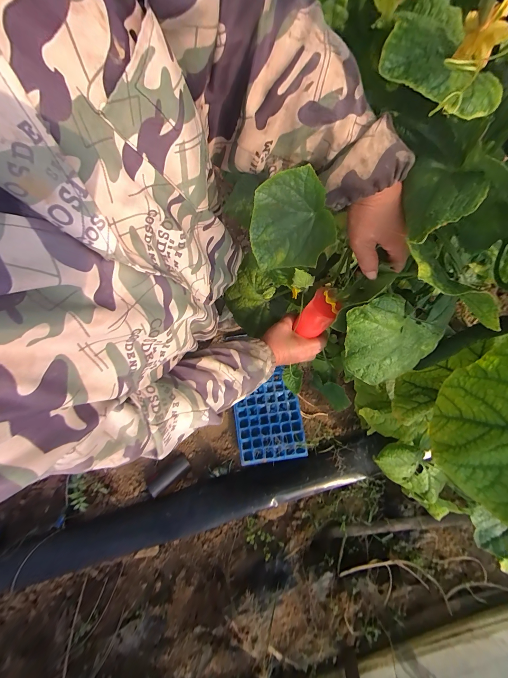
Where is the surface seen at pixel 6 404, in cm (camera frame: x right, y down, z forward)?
(-14.1, 3.7, 15.1)

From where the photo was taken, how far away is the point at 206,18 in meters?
0.20

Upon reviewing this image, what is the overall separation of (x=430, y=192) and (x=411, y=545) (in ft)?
3.98

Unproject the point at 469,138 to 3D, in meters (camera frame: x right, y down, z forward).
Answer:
(0.202, -0.188, 0.250)

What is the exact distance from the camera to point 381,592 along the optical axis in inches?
37.53

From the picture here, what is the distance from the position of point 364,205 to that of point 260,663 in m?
1.30

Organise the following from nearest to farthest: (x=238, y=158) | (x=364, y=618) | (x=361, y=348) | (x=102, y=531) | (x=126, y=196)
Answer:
1. (x=126, y=196)
2. (x=238, y=158)
3. (x=361, y=348)
4. (x=364, y=618)
5. (x=102, y=531)

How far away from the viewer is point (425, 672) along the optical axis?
31.61 inches

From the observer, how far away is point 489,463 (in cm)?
37.6

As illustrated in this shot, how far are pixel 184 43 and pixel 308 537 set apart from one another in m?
1.35

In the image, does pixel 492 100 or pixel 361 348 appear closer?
pixel 492 100

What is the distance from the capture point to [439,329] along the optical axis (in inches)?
16.06

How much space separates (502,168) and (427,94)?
89mm

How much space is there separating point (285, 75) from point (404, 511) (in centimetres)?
129.0

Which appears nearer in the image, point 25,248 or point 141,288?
point 25,248

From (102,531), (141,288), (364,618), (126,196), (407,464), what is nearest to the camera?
(126,196)

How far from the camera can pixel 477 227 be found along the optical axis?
31.9 centimetres

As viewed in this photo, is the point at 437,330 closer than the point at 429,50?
No

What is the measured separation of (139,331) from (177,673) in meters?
1.36

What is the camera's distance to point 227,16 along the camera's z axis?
0.21 m

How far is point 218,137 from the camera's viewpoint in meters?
0.32

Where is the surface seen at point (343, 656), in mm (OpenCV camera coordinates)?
(292, 1034, 867)

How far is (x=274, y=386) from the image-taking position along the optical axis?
1.17m
